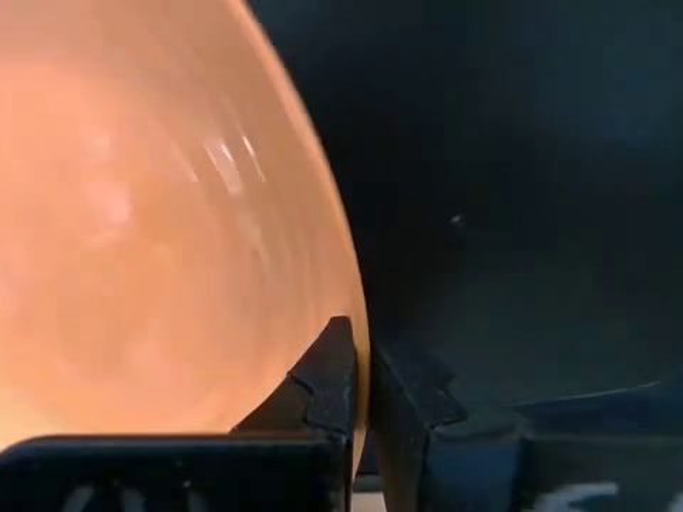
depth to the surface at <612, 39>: 6 inches
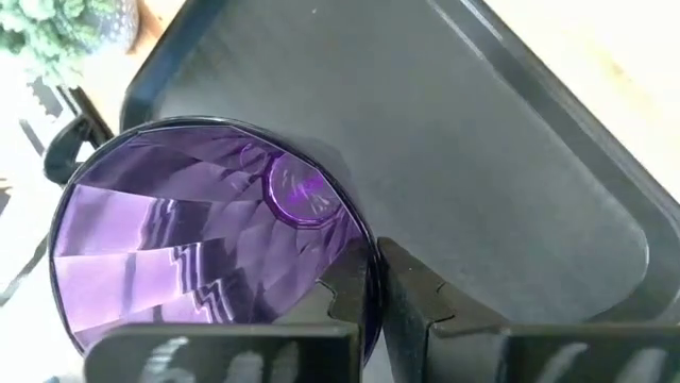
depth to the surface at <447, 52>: 11 inches
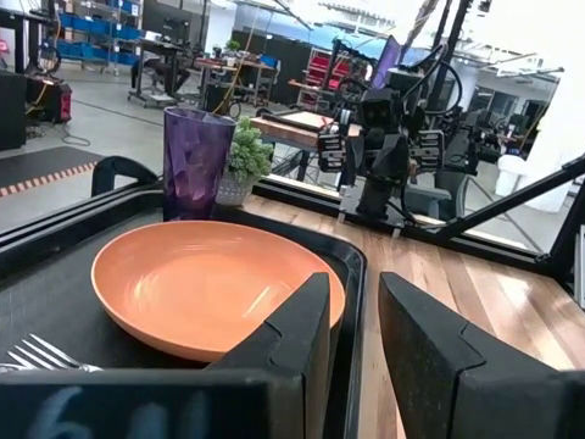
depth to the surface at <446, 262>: 26 inches
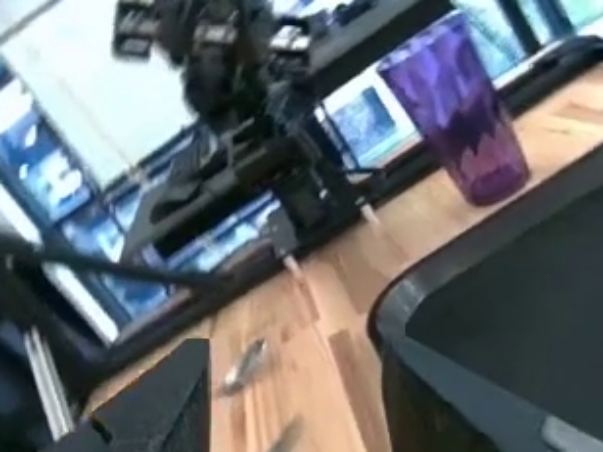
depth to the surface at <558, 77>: 30 inches
